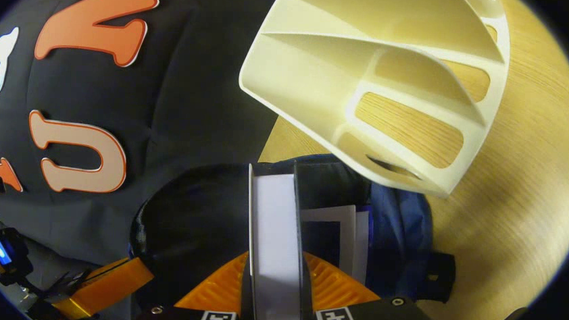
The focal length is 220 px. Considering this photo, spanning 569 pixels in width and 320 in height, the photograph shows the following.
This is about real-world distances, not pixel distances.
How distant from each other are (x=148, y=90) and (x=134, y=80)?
0.043m

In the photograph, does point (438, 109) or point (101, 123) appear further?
point (101, 123)

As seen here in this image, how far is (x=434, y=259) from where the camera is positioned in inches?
7.95

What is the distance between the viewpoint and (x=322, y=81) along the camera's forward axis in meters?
0.298

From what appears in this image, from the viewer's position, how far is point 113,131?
389 millimetres

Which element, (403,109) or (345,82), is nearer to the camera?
(403,109)

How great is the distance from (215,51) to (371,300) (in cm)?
50.9

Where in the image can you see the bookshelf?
[374,49]

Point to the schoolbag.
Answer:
(401, 231)

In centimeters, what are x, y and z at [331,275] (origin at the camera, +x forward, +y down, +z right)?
(10.2, 7.2, 2.7)

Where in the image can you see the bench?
[529, 184]

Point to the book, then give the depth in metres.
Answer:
[276, 265], 0.106 metres

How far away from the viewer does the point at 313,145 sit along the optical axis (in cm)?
42.8

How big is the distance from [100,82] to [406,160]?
0.572 meters

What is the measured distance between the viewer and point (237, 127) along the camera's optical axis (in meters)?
0.559

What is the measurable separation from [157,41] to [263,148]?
1.430ft

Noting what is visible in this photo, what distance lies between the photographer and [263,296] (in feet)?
0.313

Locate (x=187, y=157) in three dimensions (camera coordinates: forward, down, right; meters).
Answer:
(0.531, -0.008, -0.253)

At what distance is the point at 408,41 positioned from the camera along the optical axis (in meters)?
0.239

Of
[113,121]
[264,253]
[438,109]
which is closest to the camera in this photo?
[264,253]

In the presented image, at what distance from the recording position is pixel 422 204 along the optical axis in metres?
0.231
